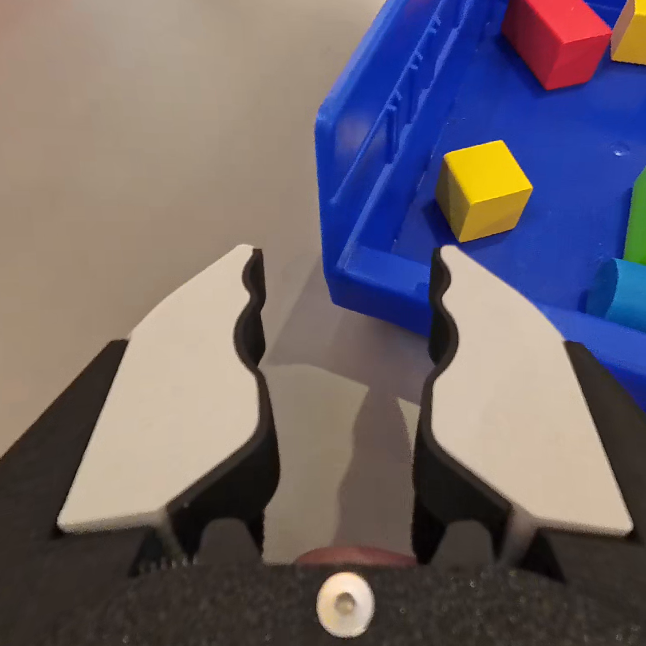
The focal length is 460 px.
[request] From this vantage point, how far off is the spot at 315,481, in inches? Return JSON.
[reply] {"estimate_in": 7.0}
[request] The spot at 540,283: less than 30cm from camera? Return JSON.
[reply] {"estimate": true}
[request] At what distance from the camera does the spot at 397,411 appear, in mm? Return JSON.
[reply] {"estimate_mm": 185}
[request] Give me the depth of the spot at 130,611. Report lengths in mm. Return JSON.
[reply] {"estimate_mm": 53}
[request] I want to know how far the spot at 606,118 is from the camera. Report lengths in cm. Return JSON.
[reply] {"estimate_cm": 23.8}
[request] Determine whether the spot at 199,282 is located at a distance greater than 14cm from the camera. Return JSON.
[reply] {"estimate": false}
